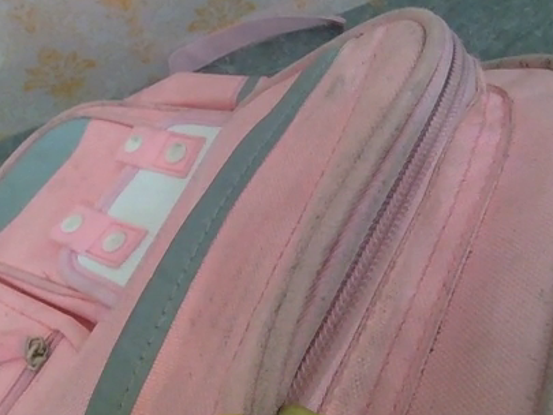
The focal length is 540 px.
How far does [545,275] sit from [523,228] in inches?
0.53

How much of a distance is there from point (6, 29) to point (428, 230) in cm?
37.4

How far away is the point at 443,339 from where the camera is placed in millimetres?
115

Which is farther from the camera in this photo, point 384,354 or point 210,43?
point 210,43

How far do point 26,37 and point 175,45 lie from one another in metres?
0.118

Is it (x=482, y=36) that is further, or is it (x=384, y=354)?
(x=482, y=36)

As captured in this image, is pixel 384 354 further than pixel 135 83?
No

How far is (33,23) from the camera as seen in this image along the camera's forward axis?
0.393m

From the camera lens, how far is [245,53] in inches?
18.99

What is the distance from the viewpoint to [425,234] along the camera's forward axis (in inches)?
4.92

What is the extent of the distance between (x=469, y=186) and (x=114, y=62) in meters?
0.380

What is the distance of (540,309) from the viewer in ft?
0.358

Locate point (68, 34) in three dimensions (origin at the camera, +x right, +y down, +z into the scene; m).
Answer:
(-0.159, -0.132, 0.411)

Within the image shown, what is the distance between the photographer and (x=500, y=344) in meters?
0.109

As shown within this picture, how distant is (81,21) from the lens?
408 mm

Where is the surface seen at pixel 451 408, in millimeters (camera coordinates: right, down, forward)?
(35, 40, 105)

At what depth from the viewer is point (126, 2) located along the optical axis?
411mm

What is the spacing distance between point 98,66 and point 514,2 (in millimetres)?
365

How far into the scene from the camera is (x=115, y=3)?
40.7cm

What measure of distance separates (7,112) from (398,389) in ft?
1.407

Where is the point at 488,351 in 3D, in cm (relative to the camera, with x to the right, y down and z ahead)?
(4.3, 2.9, 10.9)
